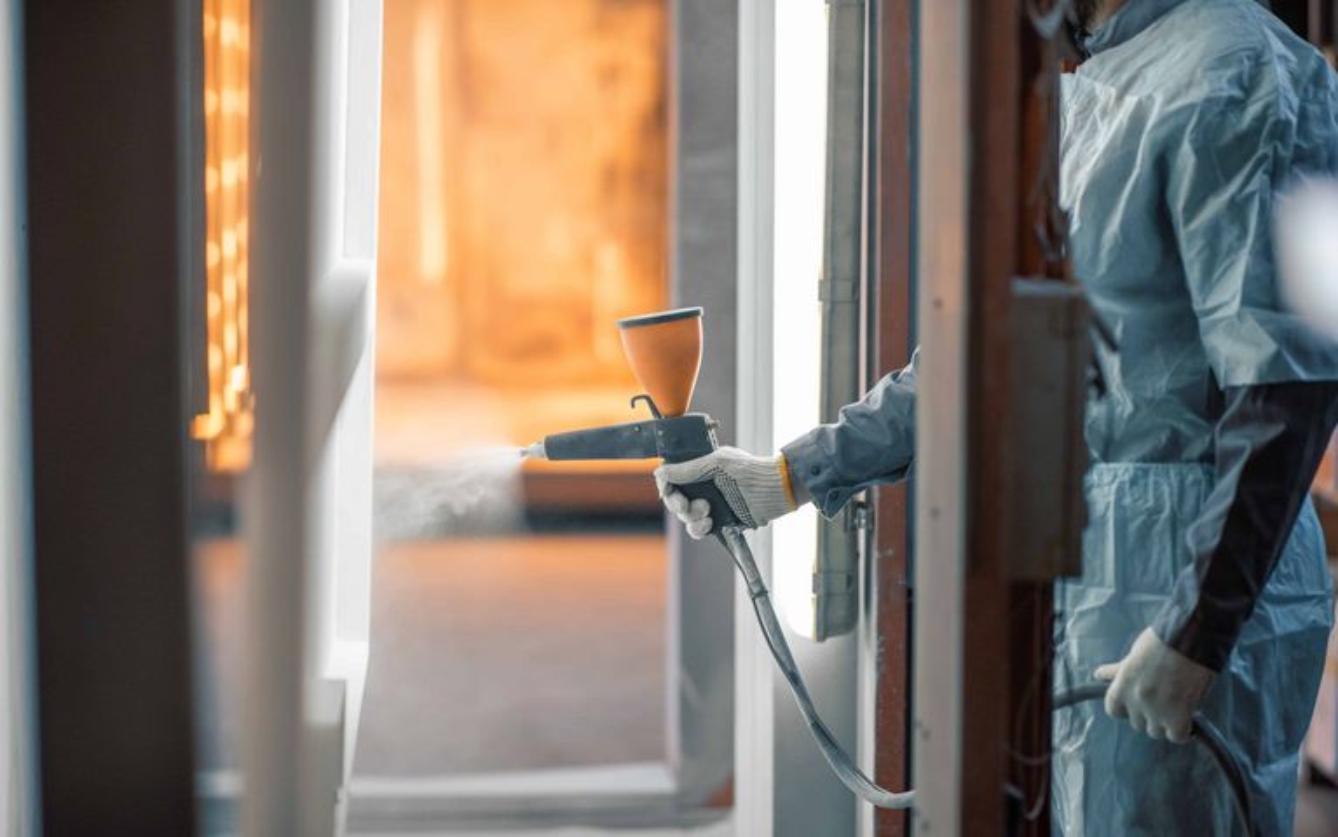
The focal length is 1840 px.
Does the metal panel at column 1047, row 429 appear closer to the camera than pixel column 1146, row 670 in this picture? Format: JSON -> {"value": true}
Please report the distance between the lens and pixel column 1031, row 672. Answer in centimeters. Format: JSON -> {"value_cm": 196.0}
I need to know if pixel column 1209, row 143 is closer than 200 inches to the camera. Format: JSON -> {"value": true}
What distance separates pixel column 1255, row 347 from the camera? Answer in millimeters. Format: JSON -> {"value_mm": 2110}
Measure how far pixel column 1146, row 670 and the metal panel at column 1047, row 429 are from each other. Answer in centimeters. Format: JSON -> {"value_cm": 46.0}
